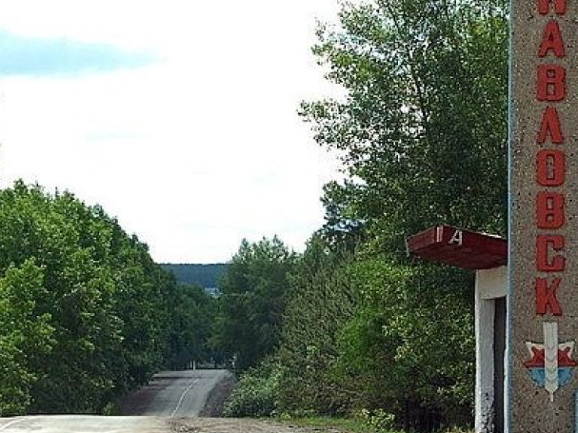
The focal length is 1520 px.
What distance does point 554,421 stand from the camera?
1824cm

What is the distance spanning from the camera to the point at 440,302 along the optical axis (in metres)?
33.0

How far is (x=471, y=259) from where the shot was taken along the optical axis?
24844 mm

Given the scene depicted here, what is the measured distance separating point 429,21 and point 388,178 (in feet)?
11.8

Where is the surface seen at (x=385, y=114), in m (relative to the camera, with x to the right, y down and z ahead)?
(2.07, -2.20, 32.72)

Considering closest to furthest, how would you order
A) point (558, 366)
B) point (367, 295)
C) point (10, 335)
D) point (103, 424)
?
point (558, 366) < point (103, 424) < point (367, 295) < point (10, 335)

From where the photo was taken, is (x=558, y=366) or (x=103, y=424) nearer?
(x=558, y=366)

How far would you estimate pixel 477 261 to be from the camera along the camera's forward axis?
82.2 ft

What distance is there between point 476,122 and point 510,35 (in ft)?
45.4

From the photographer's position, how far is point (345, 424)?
3616 centimetres

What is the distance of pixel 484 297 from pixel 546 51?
8.52 metres

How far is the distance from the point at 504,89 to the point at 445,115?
143cm

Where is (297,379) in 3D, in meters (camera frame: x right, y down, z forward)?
(0.40, 7.49, 70.26)

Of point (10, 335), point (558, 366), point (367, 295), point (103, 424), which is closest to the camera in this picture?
point (558, 366)

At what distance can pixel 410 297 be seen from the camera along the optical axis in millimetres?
33076

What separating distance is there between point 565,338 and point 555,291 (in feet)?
1.89

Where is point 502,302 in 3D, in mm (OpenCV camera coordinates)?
(3593, 1447, 25515)

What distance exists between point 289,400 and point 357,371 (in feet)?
92.5

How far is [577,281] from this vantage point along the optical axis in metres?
18.2

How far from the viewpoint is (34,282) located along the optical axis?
2786 inches

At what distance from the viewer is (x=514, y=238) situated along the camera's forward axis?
60.1 feet

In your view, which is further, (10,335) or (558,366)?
(10,335)

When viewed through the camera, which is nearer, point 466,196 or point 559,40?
point 559,40
